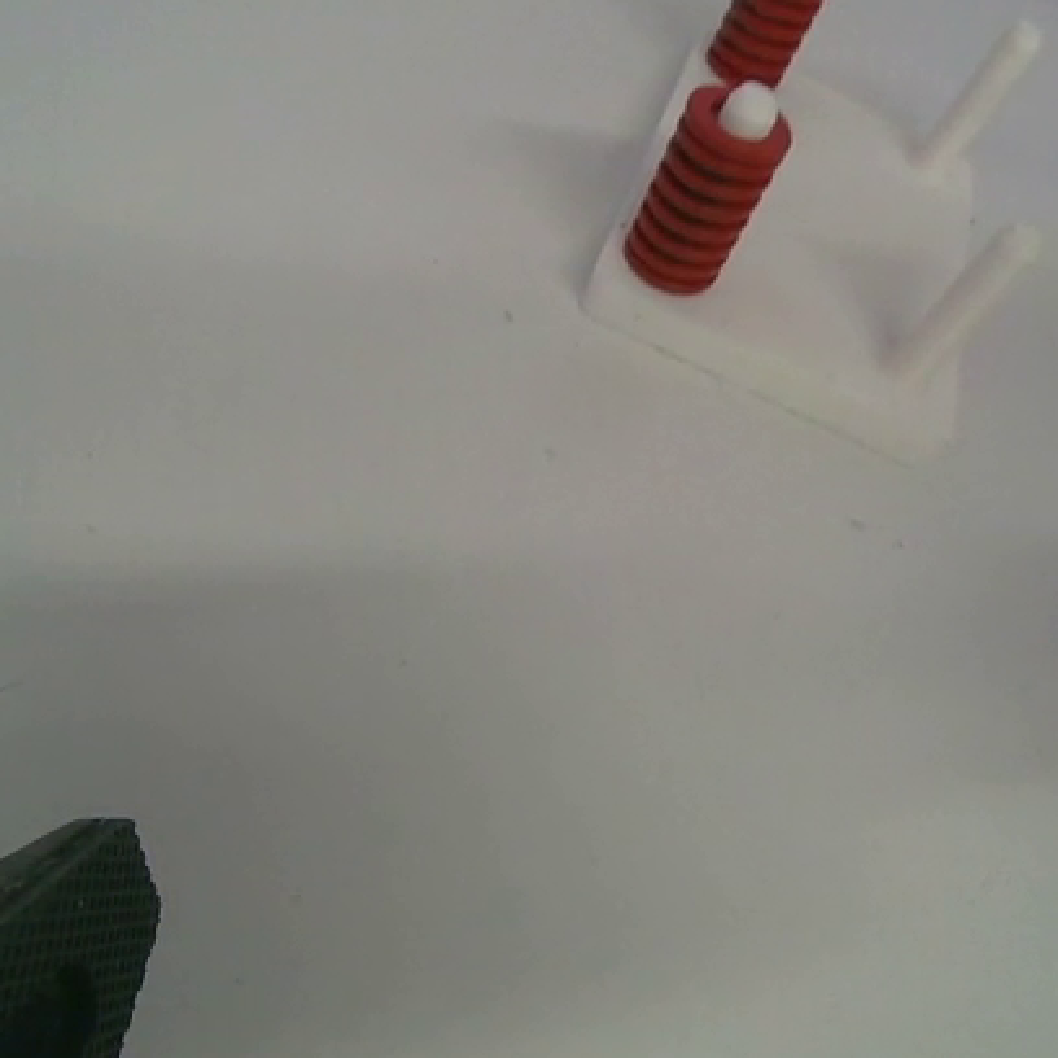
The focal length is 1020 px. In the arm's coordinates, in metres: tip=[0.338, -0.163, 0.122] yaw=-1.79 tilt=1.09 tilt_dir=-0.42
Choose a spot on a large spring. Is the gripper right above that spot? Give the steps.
Large spring: at (729, 143)
Where the gripper would land: (399, 1052)
Gap right in the picture ~ 0.050 m
Gap up in the picture ~ 0.200 m
Picture right, in the arm's axes = (cos(yaw), sin(yaw)) = (cos(-1.79), sin(-1.79)) = (-0.217, -0.976)
Picture up, in the arm's axes = (-sin(yaw), cos(yaw)) = (0.976, -0.217)
Move = gap right * picture right + gap up * picture up = 0.050 * (-0.217, -0.976) + 0.200 * (0.976, -0.217) = (0.184, -0.092) m
New position = tip + move = (0.338, -0.163) + (0.184, -0.092) = (0.522, -0.255) m
Length of the move = sqrt(0.184**2 + (-0.092)**2) = 0.206 m
Lined up (within 0.02 m)? 0.206 >= 0.02, so no
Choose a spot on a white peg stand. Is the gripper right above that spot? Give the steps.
White peg stand: at (851, 252)
Where the gripper would land: (399, 1052)
Gap right in the picture ~ 0.120 m
Gap up in the picture ~ 0.240 m
Picture right, in the arm's axes = (cos(yaw), sin(yaw)) = (cos(-1.79), sin(-1.79)) = (-0.217, -0.976)
Picture up, in the arm's axes = (-sin(yaw), cos(yaw)) = (0.976, -0.217)
Move = gap right * picture right + gap up * picture up = 0.120 * (-0.217, -0.976) + 0.240 * (0.976, -0.217) = (0.208, -0.169) m
New position = tip + move = (0.338, -0.163) + (0.208, -0.169) = (0.546, -0.332) m
Length of the move = sqrt(0.208**2 + (-0.169)**2) = 0.268 m
Lined up (within 0.02 m)? 0.268 >= 0.02, so no
